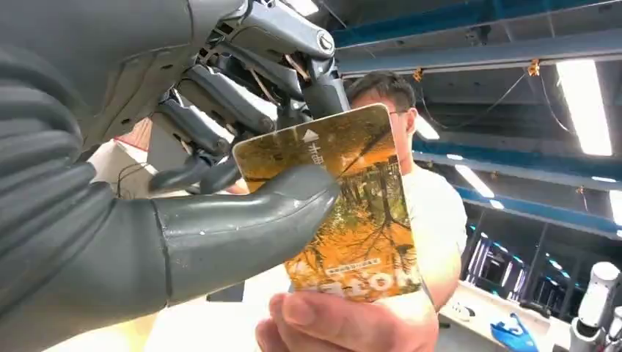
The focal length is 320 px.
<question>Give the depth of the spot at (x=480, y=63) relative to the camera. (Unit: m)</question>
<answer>about 2.313m</answer>
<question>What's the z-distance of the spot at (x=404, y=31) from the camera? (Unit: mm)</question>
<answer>about 2552mm</answer>
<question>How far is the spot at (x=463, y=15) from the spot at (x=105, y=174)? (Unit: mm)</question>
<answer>about 2429mm</answer>
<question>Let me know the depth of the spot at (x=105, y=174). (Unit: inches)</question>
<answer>about 55.0in</answer>
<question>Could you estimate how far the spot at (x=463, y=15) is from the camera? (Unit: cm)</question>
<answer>about 222.6cm</answer>
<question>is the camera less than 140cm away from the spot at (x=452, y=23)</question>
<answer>no</answer>
